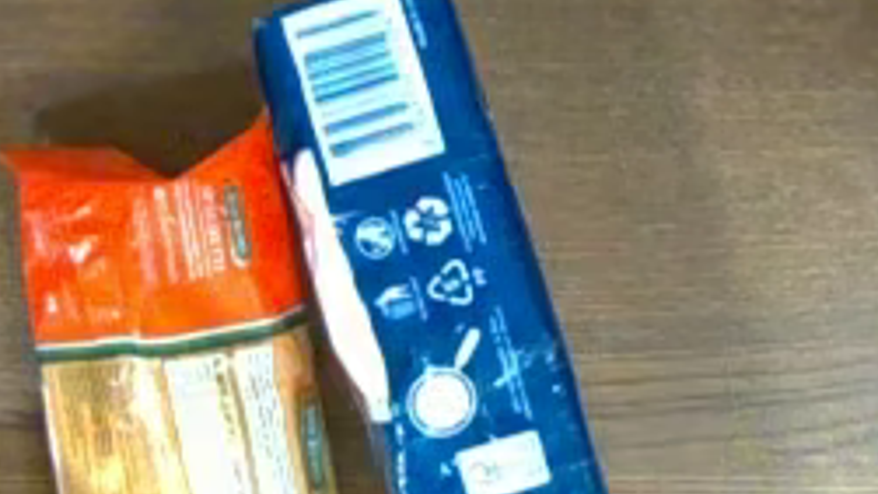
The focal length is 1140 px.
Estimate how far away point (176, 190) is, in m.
0.322
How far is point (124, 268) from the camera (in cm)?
32.3
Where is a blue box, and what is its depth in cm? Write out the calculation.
Position in the image: (445, 338)
Edge pixels: (371, 422), (567, 357)
Apparent size = √((567 - 371)² + (422 - 357)²) = 206 px
Real size ≈ 5.4 cm
Distance from the camera = focal length · real size / apparent size = 1140 · 5.4 / 206 = 29.9 cm
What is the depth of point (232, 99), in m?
0.368
